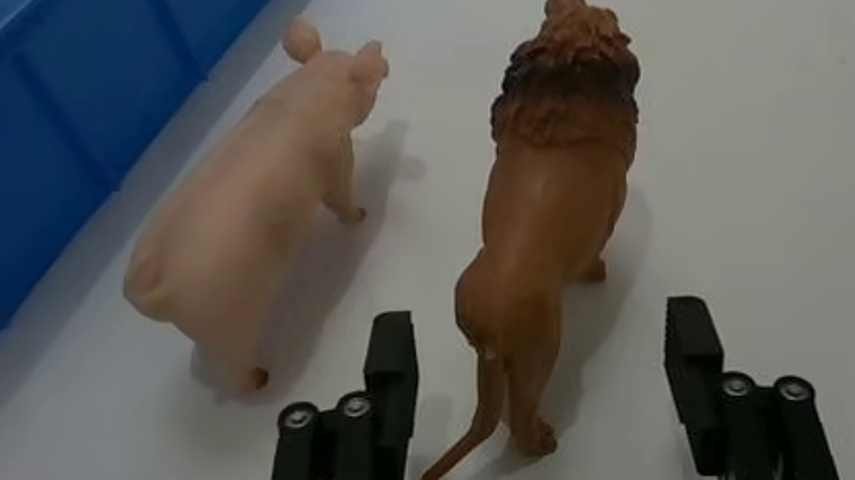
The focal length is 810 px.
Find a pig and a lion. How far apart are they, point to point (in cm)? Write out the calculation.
Pig: pixel (262, 198), depth ≈ 18.1 cm
Lion: pixel (555, 178), depth ≈ 16.8 cm
Difference across the image ≈ 6.5 cm
Depth difference = 18.1 - 16.8 = 1.3 cm
Straight-line distance = sqrt(difference across the image^2 + depth difference^2) = sqrt(6.5^2 + 1.3^2) = 6.6 cm
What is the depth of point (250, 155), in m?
0.186
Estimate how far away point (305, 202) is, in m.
0.192
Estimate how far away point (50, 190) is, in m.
0.215
